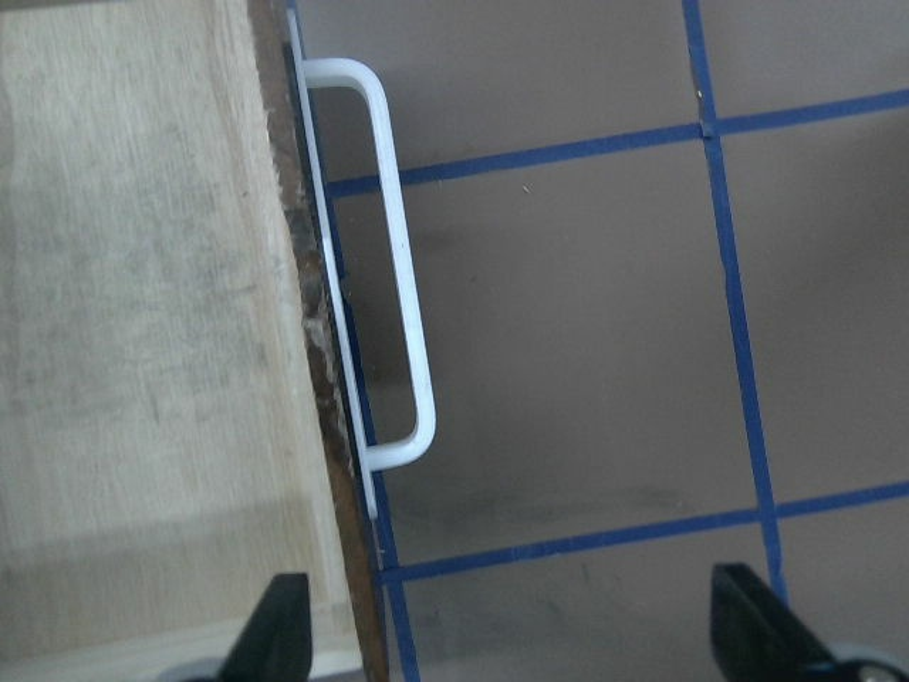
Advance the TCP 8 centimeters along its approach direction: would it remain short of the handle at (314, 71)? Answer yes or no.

Yes

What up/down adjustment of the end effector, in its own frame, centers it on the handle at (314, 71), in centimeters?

15 up

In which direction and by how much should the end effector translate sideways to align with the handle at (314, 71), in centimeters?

7 to the left

